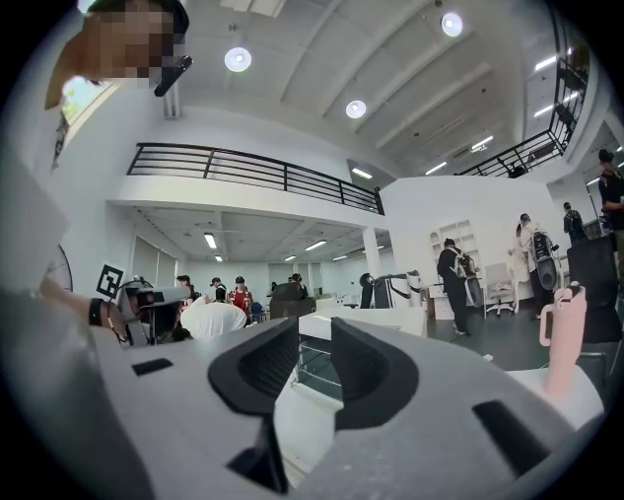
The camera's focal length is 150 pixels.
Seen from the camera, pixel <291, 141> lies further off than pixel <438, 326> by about 1.40m.
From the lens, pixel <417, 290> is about 2.85m away.
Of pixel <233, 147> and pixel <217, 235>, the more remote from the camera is pixel <217, 235>.
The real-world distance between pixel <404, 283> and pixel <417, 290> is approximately 0.60m.
